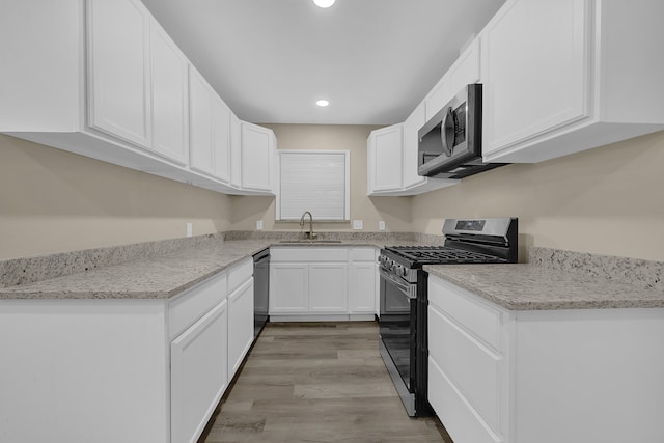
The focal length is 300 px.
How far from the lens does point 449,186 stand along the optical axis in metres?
2.89

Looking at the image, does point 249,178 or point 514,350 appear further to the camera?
point 249,178

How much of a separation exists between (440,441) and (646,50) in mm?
1886

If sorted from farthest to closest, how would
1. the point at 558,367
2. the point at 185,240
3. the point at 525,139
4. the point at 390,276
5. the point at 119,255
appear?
the point at 185,240
the point at 390,276
the point at 119,255
the point at 525,139
the point at 558,367

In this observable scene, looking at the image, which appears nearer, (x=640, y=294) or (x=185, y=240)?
(x=640, y=294)

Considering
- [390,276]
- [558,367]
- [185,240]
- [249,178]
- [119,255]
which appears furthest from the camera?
[249,178]

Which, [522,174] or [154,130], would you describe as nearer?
[154,130]

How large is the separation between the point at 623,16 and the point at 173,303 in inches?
74.7

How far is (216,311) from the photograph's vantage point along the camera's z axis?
68.2 inches

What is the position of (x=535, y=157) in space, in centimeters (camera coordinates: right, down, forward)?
(106, -34, 159)

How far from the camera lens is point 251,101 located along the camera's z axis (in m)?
3.19

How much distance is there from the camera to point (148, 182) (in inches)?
85.5

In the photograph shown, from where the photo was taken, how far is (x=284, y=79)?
8.85 ft

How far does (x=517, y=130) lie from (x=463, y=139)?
39 centimetres

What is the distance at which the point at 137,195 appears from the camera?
2029mm

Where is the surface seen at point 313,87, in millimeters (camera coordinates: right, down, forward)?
(-170, -1253, 2852)

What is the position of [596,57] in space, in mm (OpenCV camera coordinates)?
(882, -548, 1018)

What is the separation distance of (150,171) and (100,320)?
124 cm

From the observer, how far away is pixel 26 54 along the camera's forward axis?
3.51 feet

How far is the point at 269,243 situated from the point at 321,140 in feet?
4.94

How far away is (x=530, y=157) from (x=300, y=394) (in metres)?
1.97

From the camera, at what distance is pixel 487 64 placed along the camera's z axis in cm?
160

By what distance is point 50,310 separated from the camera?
1122 millimetres
